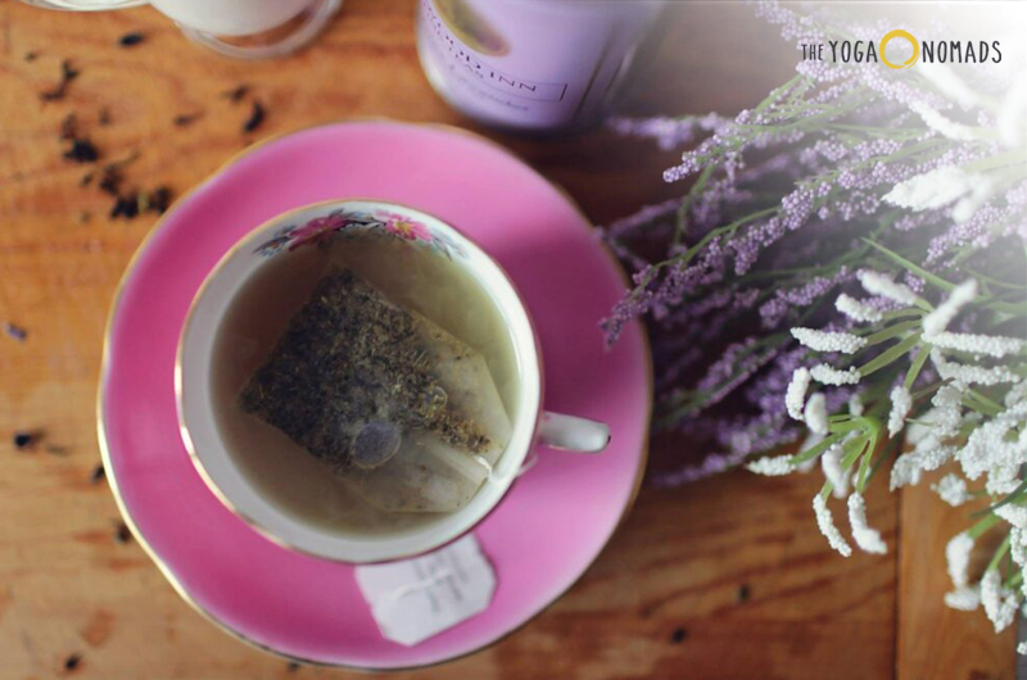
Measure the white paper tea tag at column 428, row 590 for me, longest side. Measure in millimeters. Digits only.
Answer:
33
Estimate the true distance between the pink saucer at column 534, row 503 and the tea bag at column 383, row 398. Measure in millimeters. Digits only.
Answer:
48
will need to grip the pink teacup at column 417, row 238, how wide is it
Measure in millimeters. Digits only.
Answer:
84
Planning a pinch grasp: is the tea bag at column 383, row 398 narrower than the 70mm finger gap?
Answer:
Yes
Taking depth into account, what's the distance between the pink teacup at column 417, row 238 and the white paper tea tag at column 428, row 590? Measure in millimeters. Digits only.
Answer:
91
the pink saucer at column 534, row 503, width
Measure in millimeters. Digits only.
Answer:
139
